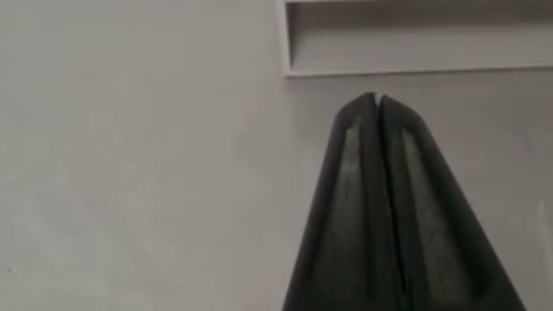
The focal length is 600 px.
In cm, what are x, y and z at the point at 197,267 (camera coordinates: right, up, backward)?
(-8.2, -11.7, -64.2)

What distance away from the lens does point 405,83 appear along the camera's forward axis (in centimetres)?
74.5

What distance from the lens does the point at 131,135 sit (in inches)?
28.45

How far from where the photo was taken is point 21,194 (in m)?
0.694

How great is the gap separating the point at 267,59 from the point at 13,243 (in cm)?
35.8

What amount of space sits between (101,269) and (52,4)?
15.12 inches

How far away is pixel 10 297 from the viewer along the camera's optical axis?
2.094 ft

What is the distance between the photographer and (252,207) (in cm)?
67.2

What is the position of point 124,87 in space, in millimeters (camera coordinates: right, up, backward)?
(-187, 84, -756)

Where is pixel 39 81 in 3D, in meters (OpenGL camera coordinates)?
(-0.292, 0.091, -0.766)

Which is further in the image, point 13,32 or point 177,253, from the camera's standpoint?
point 13,32

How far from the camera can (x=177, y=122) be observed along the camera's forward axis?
0.728 meters

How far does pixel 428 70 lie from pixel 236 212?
294mm

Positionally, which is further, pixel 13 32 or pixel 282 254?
pixel 13 32

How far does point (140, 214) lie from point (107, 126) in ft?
0.412

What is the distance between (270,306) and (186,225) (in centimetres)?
13.0

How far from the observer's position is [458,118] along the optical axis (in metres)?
0.715

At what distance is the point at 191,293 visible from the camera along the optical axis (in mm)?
629

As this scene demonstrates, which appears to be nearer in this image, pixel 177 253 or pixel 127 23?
pixel 177 253

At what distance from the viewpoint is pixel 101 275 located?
0.644 meters

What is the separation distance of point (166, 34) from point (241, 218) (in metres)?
0.279
